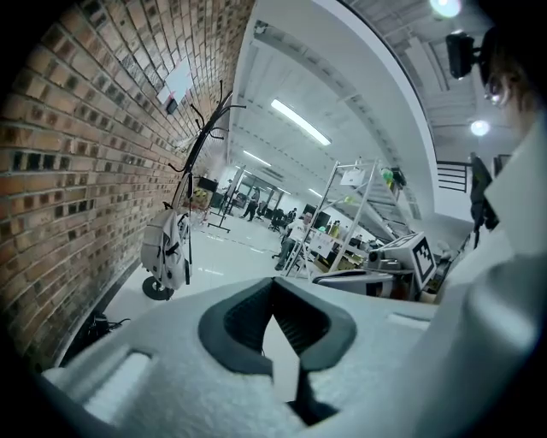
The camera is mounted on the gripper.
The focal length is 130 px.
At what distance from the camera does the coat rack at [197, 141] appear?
The coat rack at [197, 141] is at a depth of 0.75 m.
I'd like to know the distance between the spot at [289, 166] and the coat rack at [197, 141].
A string stretched from the spot at [289, 166] to the coat rack at [197, 141] would measure 4.13 m.
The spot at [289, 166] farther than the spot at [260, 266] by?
Measured from the camera, the spot at [289, 166] sits behind the spot at [260, 266] by 2.19 m.
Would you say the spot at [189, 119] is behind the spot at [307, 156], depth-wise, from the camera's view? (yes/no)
no
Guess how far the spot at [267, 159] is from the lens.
Looking through the camera, the spot at [267, 159] is about 4.37 m away.
